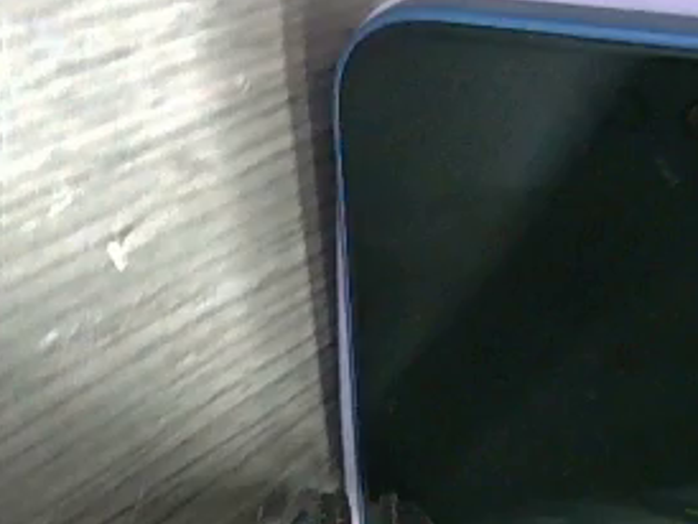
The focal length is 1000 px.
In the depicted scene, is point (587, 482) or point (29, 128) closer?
point (29, 128)

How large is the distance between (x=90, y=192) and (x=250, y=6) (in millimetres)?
29

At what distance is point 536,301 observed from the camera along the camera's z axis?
124 millimetres

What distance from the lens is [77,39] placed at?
0.102m

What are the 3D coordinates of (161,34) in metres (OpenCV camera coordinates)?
(-0.020, -0.024, 0.109)

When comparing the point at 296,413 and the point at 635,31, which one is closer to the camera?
the point at 635,31

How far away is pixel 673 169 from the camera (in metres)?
0.109

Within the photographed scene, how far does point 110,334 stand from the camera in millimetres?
114

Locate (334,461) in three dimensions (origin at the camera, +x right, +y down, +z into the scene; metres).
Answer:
(-0.002, 0.031, 0.154)

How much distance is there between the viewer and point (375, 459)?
14.4cm

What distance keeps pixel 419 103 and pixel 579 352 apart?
0.036m

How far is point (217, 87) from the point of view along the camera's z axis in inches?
4.62

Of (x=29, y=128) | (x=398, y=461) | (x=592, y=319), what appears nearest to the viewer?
(x=29, y=128)

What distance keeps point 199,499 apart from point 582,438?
2.03 inches

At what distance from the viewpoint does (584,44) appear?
4.29 inches

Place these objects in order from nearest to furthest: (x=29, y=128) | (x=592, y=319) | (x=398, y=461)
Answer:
(x=29, y=128)
(x=592, y=319)
(x=398, y=461)

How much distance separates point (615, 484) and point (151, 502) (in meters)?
0.061

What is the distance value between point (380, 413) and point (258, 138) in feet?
0.139

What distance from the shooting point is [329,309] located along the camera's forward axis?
0.143 meters

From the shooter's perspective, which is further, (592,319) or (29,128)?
(592,319)

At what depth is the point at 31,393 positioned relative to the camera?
4.27 inches

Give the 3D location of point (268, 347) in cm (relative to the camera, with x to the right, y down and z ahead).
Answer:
(-1.1, 1.2, 13.5)
